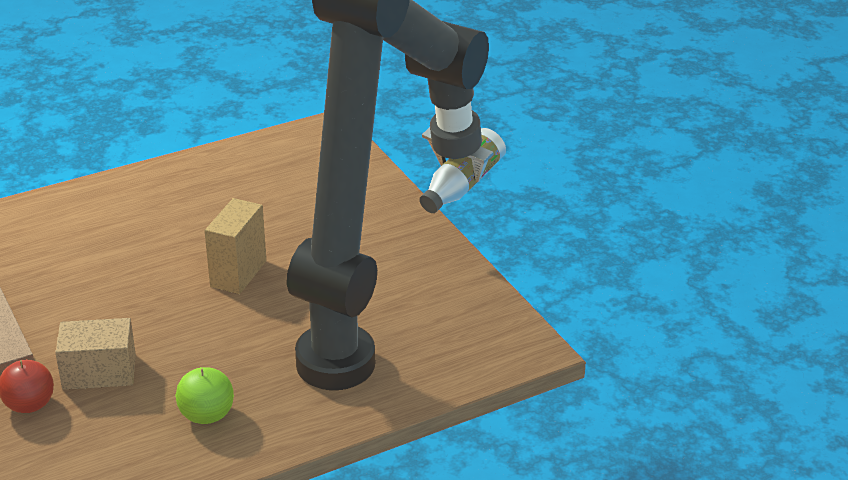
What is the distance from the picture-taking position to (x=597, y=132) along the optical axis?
3.544 meters

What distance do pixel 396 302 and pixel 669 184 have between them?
1.547 meters

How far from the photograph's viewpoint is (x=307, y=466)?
1710mm

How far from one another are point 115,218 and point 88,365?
367 mm

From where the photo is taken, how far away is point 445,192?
1983 millimetres

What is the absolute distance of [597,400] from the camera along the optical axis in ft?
9.076

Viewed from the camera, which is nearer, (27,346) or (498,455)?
(27,346)

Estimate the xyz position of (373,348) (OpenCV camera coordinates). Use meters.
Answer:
(-0.062, 0.134, 1.824)

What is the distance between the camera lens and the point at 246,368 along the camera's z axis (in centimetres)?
184.1

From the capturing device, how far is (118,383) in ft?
5.935

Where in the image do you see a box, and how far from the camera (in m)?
[95,353], 1.778 m

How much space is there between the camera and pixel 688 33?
3.958 m

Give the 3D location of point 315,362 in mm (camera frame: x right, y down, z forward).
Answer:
(-132, 149, 1797)

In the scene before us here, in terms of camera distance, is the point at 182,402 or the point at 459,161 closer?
the point at 182,402

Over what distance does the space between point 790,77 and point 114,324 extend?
7.916ft

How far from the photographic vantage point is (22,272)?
1.999m

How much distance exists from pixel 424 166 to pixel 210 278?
1497mm

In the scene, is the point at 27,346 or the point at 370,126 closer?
the point at 370,126
